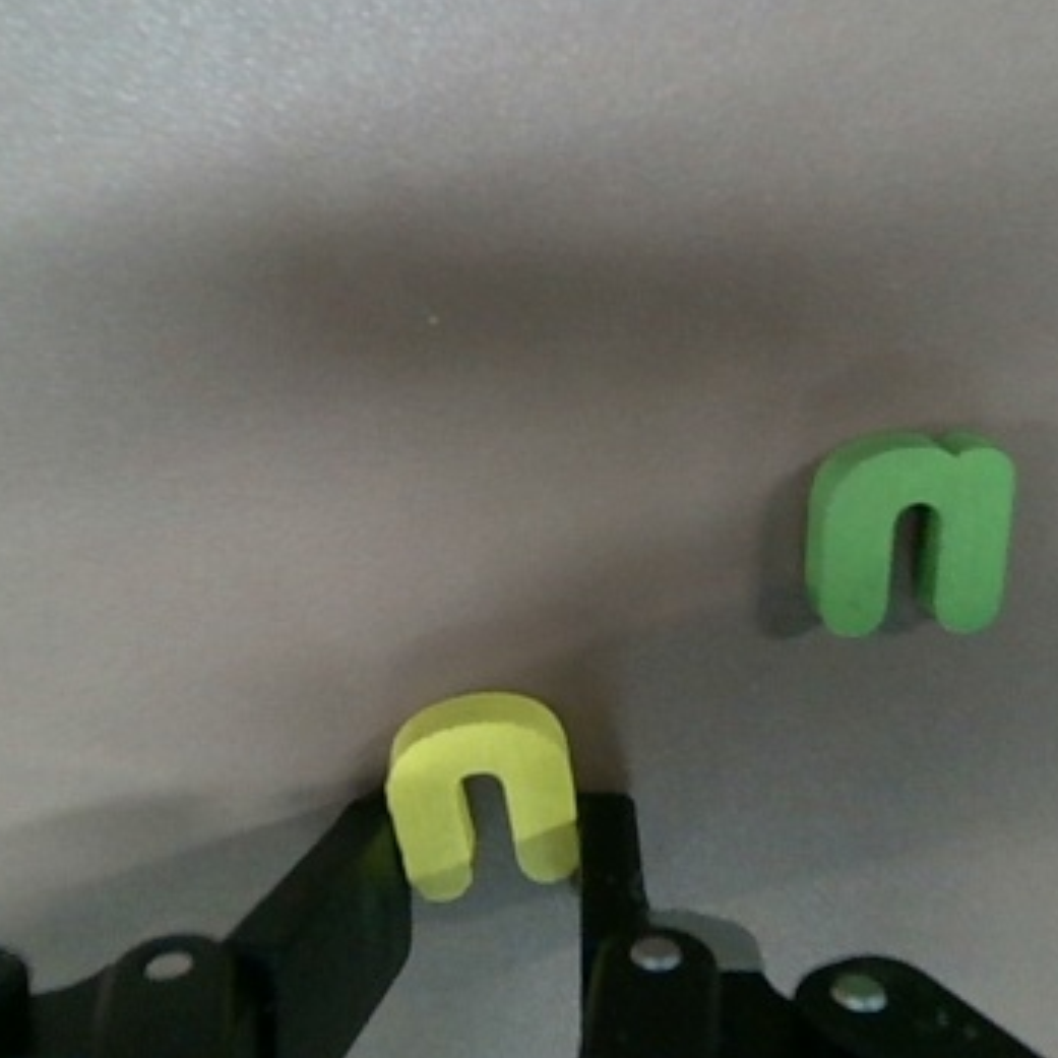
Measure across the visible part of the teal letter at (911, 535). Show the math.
Actual span ≈ 2.6 cm
Opposite edges: (809, 535), (1007, 535)
Apparent span = 1007 − 809 = 198 px
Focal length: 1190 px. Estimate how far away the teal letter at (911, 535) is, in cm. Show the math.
Depth = focal length × actual span ÷ apparent span = 1190 × 2.6 ÷ 198 = 15.6 cm
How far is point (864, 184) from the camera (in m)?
0.14
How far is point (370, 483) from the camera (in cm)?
14.3
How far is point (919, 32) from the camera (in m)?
0.14
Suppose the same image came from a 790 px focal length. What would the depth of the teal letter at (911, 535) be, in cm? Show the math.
Depth = focal length × actual span ÷ apparent span = 790 × 2.6 ÷ 198 = 10.4 cm
